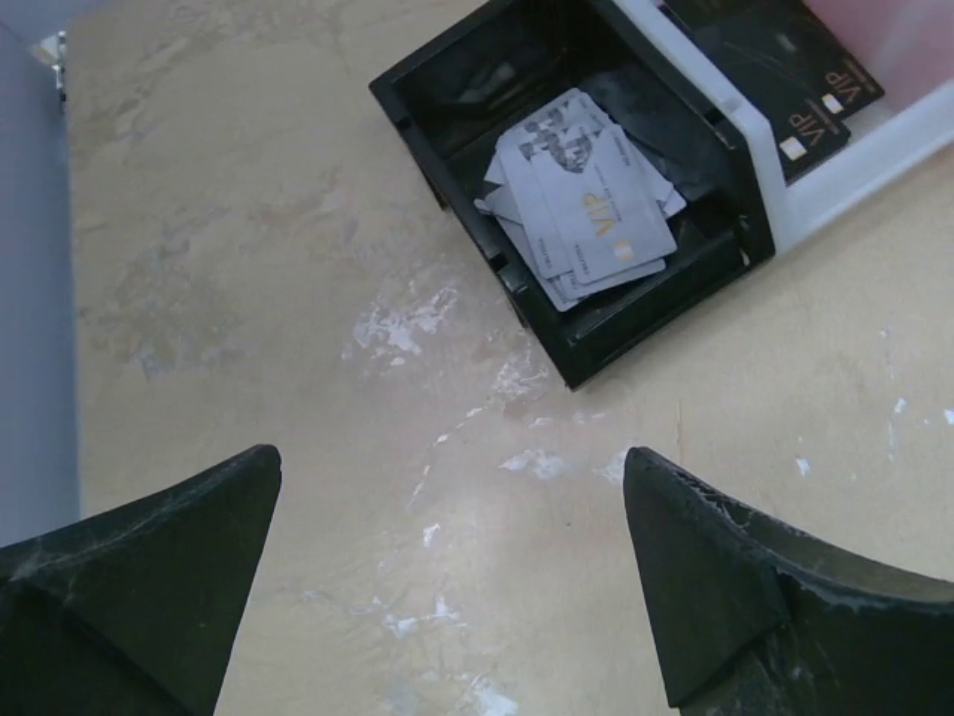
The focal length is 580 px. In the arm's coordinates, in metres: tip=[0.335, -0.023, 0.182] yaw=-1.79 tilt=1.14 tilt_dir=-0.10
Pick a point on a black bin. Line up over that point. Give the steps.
Black bin: pixel (552, 45)
Going straight down, the gripper lands at: (540, 500)
Error right in the picture ≈ 0.020 m
Error up in the picture ≈ 0.251 m
Picture right, in the arm's axes = (cos(yaw), sin(yaw)) = (cos(-1.79), sin(-1.79)) = (-0.217, -0.976)
Picture up, in the arm's axes = (-sin(yaw), cos(yaw)) = (0.976, -0.217)
Move = error right × picture right + error up × picture up = 0.020 × (-0.217, -0.976) + 0.251 × (0.976, -0.217) = (0.241, -0.074) m
New position = tip + move = (0.335, -0.023) + (0.241, -0.074) = (0.576, -0.097) m
Length of the move = √(0.241² + (-0.074)²) = 0.252 m
Lined up before moving (within 0.02 m)? 0.252 ≥ 0.02, so no
